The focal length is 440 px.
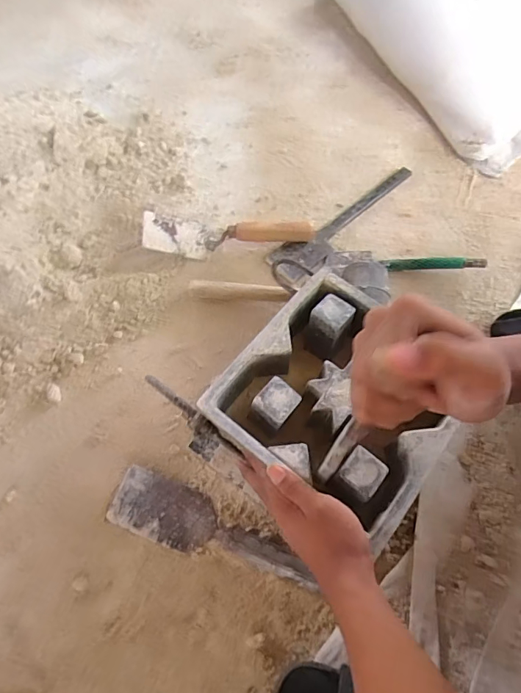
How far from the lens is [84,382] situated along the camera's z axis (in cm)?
62.0

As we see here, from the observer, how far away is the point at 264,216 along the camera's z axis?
743mm

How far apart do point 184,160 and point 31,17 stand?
1.912 feet

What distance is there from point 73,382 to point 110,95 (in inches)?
24.91

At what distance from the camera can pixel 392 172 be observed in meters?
0.78

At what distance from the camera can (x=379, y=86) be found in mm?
886

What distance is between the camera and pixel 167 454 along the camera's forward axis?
0.58 metres

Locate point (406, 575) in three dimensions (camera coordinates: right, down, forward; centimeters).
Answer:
(16.7, 26.0, 51.3)

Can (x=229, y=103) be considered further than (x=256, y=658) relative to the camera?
Yes

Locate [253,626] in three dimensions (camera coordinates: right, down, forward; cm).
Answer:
(-0.8, 31.1, 50.7)

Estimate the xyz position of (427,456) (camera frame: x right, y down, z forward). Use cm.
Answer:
(16.5, 10.8, 43.8)

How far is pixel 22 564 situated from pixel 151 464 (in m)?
0.18

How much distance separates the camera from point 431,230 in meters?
0.73

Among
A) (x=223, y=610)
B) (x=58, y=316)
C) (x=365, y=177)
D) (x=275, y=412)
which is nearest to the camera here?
(x=275, y=412)

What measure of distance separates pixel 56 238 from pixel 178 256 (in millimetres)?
195

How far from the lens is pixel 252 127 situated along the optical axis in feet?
2.75

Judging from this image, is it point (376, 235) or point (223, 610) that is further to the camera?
point (376, 235)

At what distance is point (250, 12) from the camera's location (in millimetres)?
968

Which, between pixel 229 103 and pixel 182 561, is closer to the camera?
pixel 182 561

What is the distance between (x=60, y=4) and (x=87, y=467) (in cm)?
108.9

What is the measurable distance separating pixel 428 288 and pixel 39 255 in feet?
1.96

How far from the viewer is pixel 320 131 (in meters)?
0.83

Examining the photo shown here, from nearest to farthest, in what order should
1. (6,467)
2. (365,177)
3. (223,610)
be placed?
(223,610) → (6,467) → (365,177)
